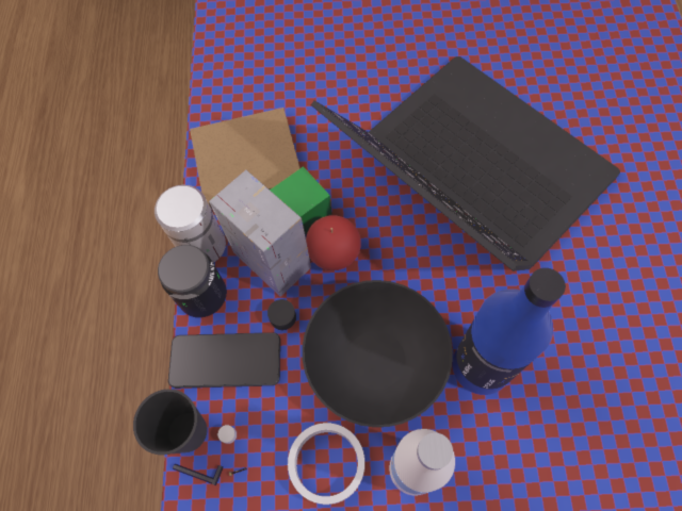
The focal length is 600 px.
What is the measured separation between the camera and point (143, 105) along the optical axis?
180.2 cm

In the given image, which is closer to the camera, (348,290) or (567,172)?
(348,290)

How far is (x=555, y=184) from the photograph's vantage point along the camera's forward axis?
86.9 cm

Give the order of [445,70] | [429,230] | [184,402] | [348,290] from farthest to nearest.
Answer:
[445,70] → [429,230] → [348,290] → [184,402]

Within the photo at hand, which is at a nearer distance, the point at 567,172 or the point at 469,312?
the point at 469,312

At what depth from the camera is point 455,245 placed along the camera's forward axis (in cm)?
85.0

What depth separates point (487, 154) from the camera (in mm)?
893

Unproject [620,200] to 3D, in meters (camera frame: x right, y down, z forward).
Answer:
(0.405, -0.080, 0.870)

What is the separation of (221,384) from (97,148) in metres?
1.218

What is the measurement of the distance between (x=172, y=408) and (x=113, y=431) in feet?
2.625

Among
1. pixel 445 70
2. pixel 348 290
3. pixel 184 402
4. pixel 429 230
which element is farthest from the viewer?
pixel 445 70

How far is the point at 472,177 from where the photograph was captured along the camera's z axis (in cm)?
87.9

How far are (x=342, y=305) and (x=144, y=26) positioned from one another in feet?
5.029

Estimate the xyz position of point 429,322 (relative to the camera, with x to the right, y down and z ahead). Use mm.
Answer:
(114, 85, 770)

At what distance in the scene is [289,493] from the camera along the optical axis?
72.7 centimetres

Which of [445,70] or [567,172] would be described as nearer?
[567,172]

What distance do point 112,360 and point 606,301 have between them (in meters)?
1.170

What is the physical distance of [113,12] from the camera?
195.6cm

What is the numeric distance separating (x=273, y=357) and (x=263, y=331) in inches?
1.62

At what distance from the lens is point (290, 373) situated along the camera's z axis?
0.785 metres

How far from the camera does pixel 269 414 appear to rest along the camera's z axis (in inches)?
30.11

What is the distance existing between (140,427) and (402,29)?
29.19 inches

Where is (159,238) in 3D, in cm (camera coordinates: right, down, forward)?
(-49.2, -4.5, 162.4)
